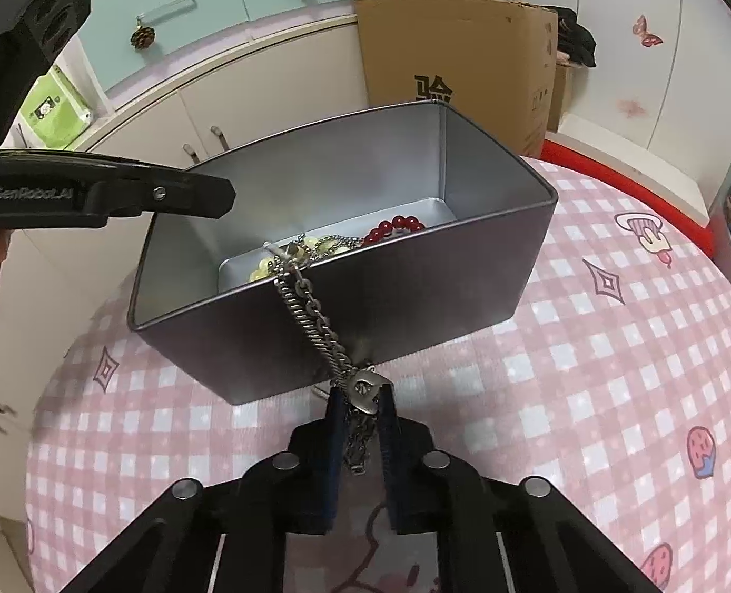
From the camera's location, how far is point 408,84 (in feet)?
2.315

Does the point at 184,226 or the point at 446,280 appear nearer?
the point at 446,280

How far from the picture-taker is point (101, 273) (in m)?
0.485

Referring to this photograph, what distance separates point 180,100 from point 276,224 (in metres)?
0.532

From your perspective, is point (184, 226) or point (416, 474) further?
point (184, 226)

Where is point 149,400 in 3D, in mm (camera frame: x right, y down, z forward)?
(-114, 53, 138)

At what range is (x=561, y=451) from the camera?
0.103 m

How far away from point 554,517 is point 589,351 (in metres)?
0.101

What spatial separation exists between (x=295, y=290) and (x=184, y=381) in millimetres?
102

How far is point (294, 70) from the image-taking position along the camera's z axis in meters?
0.616

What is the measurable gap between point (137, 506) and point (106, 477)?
0.098 ft

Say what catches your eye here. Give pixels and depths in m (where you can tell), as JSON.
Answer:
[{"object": "silver metal tin", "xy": [416, 297], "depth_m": 0.106}, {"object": "silver chain", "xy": [310, 307]}]

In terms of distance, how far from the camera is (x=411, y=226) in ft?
0.572

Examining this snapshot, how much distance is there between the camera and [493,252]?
0.325 ft

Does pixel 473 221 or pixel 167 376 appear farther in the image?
pixel 167 376

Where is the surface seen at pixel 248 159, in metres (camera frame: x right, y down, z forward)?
(-0.056, -0.068, 0.142)

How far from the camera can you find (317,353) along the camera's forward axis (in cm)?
11.4

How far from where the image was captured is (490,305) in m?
0.125
